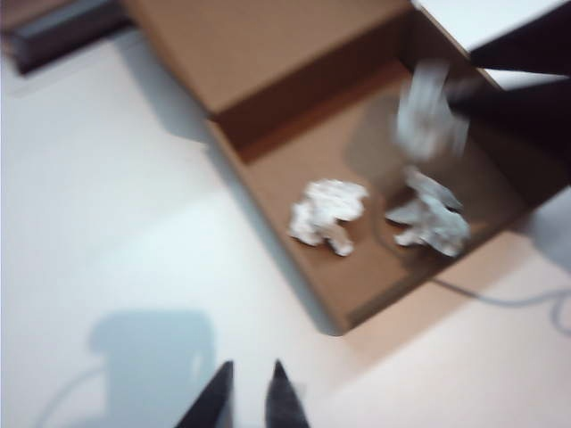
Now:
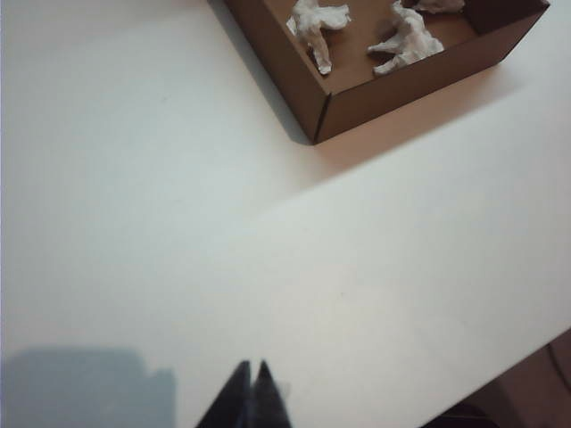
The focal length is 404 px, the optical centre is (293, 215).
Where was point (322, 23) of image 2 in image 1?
[337, 219]
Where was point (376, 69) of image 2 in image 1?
[396, 238]
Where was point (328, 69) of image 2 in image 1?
[348, 249]
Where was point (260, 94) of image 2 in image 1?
[285, 284]
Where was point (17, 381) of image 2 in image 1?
out of view
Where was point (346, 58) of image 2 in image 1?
[366, 229]
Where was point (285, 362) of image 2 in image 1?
out of view
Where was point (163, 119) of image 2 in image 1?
[195, 327]
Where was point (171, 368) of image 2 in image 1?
out of view
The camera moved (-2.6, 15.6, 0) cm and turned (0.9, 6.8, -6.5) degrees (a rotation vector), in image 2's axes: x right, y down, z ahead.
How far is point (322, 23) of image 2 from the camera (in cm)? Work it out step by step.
Same point in image 1: (337, 219)
Lens distortion: small
Corrected for the turn = (337, 219) rotated by (-0.9, -6.8, 6.5) degrees = (288, 228)
Shift in y = 228 - 23 = 205 px
Pixels from centre = 228 - 215 = 13 px
Depth = (focal length * move down - pixels from centre * move ahead) / shift = (404 * 15.6 - 13 * 0) / 205 = (6302.4 - 0) / 205 = 6302.4 / 205 = 30.7 cm
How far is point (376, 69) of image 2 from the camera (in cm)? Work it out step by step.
Same point in image 1: (396, 238)
Lens distortion: small
Corrected for the turn = (396, 238) rotated by (-0.9, -6.8, 6.5) degrees = (343, 252)
Shift in y = 252 - 69 = 183 px
Pixels from centre = 252 - 215 = 37 px
Depth = (focal length * move down - pixels from centre * move ahead) / shift = (404 * 15.6 - 37 * 0) / 183 = (6302.4 - 0) / 183 = 6302.4 / 183 = 34.4 cm
